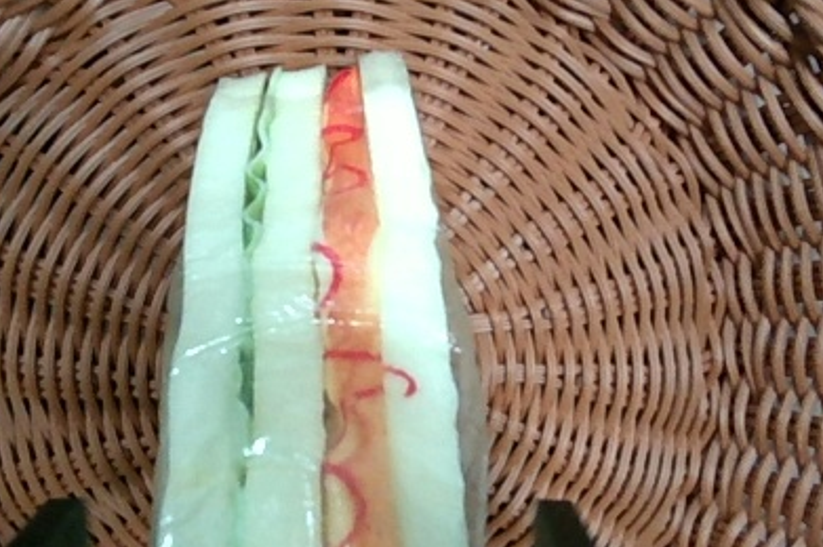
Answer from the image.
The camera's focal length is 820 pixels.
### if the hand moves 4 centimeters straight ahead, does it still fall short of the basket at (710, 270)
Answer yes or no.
Yes

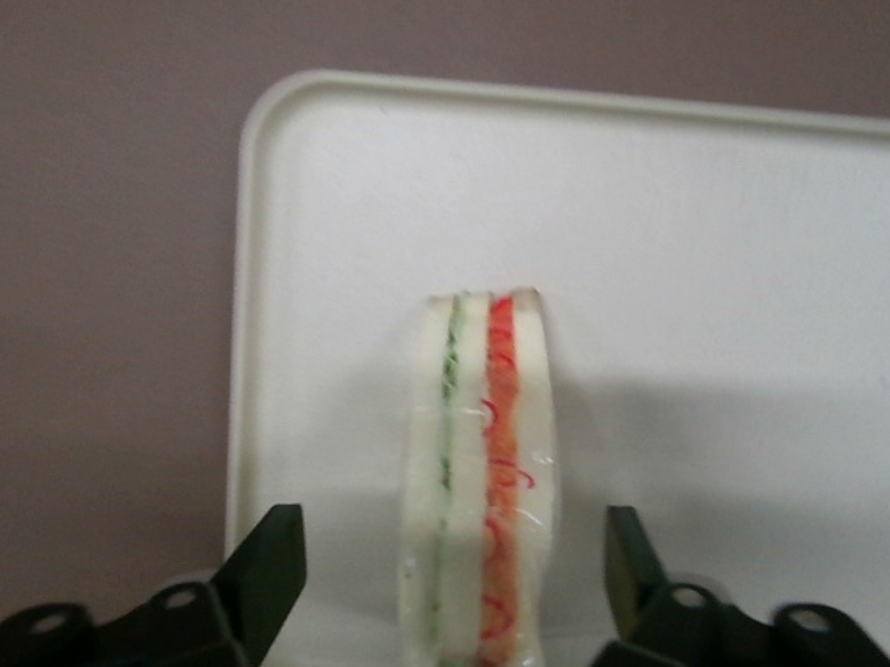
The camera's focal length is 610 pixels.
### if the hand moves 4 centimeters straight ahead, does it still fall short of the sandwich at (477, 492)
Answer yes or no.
No

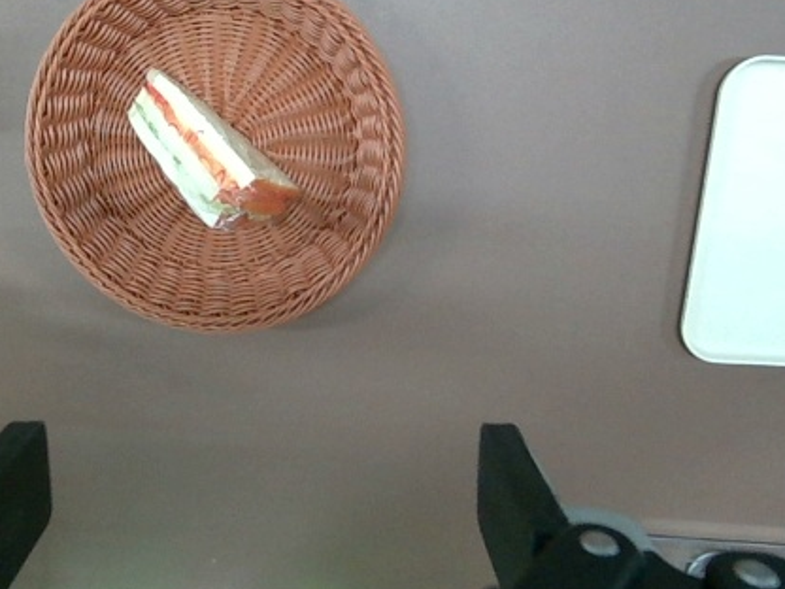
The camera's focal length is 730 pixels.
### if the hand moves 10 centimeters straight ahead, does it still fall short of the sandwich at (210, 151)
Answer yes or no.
Yes

